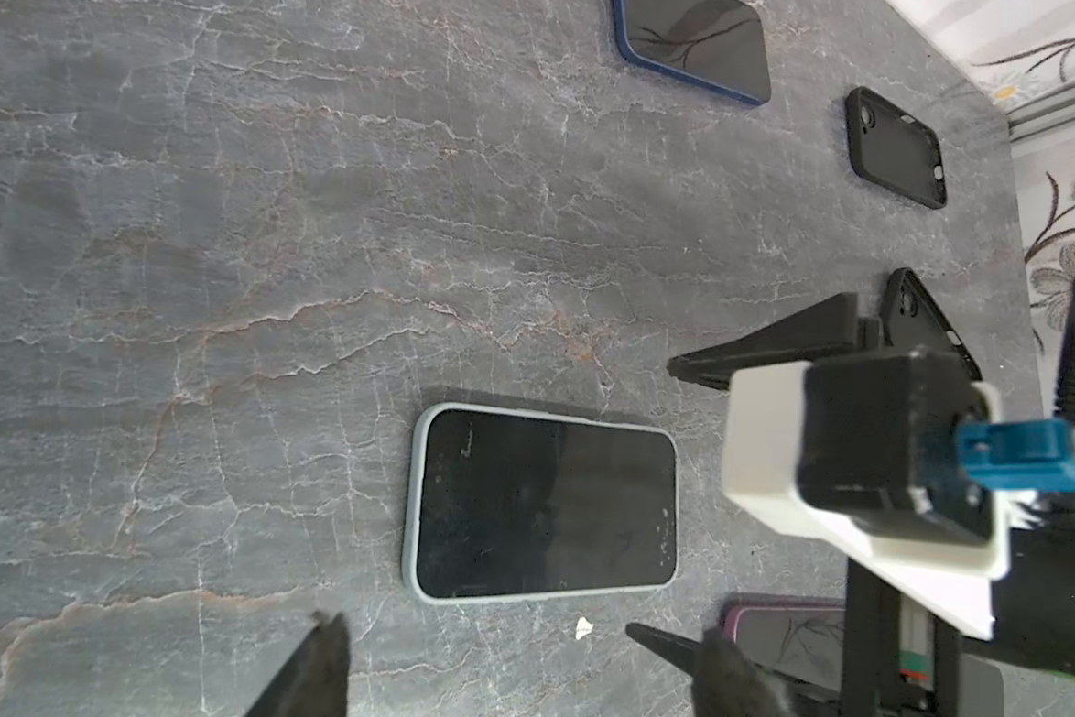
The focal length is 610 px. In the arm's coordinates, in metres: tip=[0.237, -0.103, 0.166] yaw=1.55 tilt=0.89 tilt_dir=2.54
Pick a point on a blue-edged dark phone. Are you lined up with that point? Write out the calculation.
Blue-edged dark phone: at (688, 23)
Spot straight below the gripper: (268, 546)
Gap right in the image: about 0.232 m
Gap up in the image: about 0.290 m
Image right, in the arm's axes = (cos(yaw), sin(yaw)) = (cos(1.55), sin(1.55)) = (0.021, 1.000)
Image up, in the arm's axes = (-sin(yaw), cos(yaw)) = (-1.000, 0.021)
Move = gap right * image right + gap up * image up = 0.232 * (0.021, 1.000) + 0.290 * (-1.000, 0.021) = (-0.285, 0.238) m
New position = tip + move = (0.237, -0.103) + (-0.285, 0.238) = (-0.048, 0.135) m
Length of the move = sqrt((-0.285)^2 + 0.238^2) = 0.371 m
Lined up (within 0.02 m)? 0.371 >= 0.02, so no
